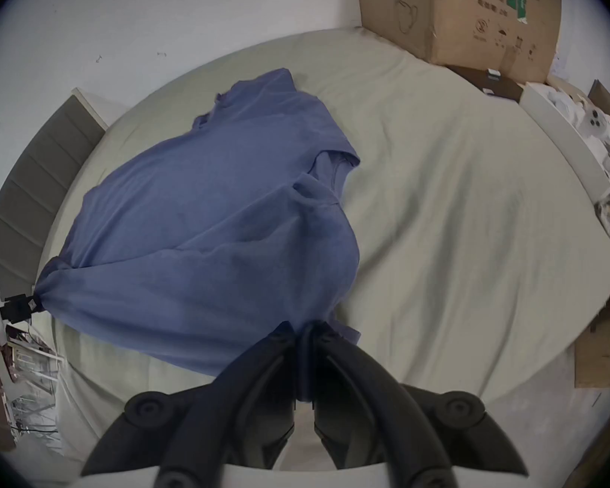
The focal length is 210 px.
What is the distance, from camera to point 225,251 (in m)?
0.200

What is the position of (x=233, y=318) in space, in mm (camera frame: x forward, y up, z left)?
(179, -68, 65)

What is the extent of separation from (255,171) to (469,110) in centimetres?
35.8

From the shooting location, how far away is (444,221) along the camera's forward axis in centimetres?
17.3

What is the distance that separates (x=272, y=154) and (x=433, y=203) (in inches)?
7.48

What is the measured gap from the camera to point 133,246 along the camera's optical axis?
0.796ft

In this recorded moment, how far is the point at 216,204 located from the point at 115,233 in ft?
0.698

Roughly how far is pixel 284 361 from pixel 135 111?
113.6 centimetres

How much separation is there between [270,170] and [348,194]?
0.312 feet

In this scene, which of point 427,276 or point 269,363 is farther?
point 427,276

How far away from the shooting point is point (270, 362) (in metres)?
0.070

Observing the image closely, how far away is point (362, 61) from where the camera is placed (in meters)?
0.349

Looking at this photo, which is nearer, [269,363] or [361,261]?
[269,363]

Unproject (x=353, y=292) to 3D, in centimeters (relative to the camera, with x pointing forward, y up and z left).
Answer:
(16.6, -3.9, -3.9)

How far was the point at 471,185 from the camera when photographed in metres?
0.181

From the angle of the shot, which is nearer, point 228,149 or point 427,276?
point 427,276

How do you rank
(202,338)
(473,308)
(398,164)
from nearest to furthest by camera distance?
(473,308) → (202,338) → (398,164)

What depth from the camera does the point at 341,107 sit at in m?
0.270

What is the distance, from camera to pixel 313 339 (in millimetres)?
88

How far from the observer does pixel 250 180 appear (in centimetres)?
23.5

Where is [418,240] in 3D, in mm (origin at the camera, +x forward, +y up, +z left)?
(171, 3, -100)

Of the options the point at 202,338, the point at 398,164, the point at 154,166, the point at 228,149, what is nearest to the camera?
the point at 202,338

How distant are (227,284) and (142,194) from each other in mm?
243
